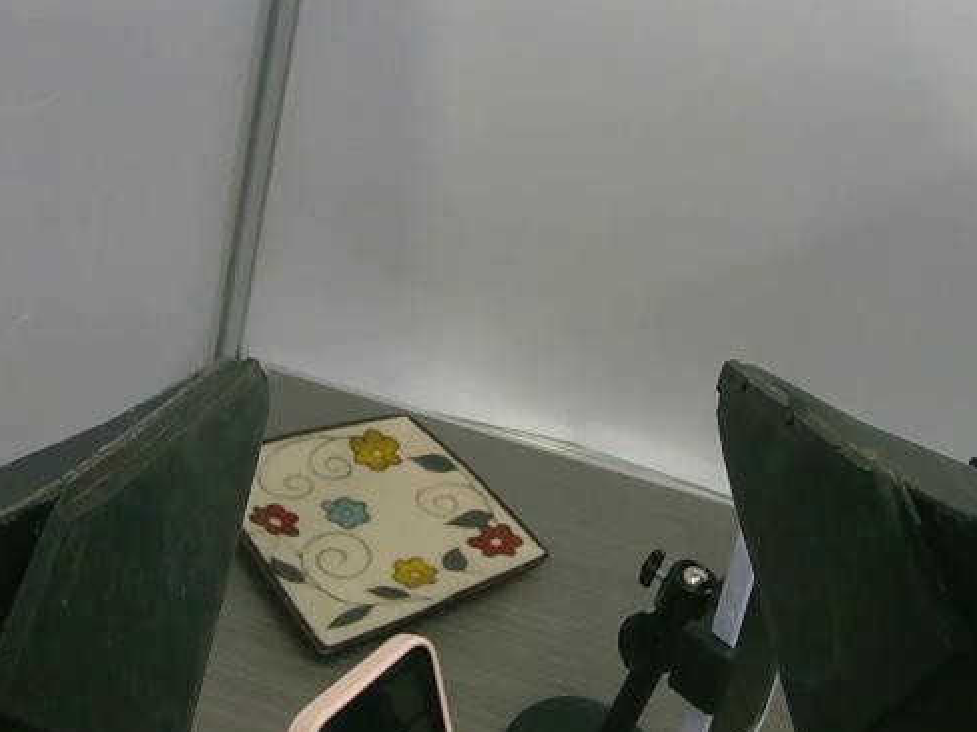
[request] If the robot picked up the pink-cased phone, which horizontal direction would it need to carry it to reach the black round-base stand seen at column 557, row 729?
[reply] Right
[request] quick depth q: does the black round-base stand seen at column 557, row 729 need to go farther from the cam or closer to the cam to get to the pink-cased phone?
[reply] Closer
